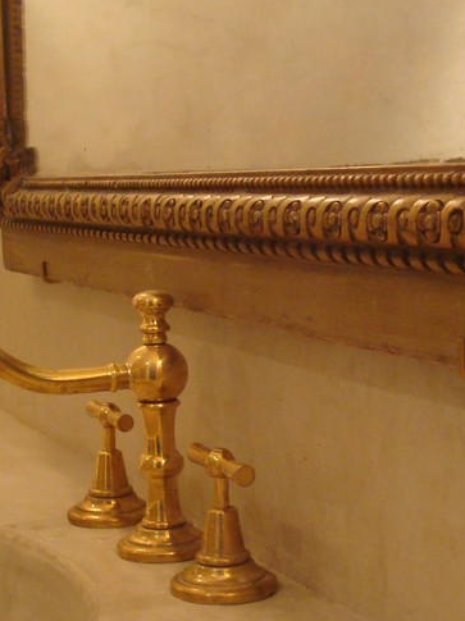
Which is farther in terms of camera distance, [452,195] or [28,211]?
[28,211]

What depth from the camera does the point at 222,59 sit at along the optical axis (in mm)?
906

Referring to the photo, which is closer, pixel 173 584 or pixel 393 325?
pixel 393 325

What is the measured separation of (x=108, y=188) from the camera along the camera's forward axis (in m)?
1.06

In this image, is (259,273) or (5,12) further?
(5,12)

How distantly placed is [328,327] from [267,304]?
8 cm

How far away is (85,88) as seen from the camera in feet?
3.82

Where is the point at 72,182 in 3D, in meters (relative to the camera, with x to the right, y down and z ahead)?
(-0.14, -0.12, 1.15)

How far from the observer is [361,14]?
731 mm

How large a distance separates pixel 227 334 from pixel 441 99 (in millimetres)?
350

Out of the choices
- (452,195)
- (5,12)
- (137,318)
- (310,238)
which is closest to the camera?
(452,195)

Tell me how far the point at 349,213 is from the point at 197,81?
29cm

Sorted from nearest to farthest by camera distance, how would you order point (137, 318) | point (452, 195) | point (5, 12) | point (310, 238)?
point (452, 195), point (310, 238), point (137, 318), point (5, 12)

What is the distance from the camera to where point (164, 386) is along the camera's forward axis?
0.91 meters

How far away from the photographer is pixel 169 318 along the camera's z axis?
41.2 inches

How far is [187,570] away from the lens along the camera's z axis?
87cm

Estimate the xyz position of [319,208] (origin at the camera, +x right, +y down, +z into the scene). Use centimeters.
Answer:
(5, -6, 72)

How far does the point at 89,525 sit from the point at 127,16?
0.42m

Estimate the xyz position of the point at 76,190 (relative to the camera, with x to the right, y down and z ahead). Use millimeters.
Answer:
(-139, -107, 1131)

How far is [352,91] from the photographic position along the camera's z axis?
0.74 m

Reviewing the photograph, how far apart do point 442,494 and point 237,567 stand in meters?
0.19

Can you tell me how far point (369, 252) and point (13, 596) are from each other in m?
0.48

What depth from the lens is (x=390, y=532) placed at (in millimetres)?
766
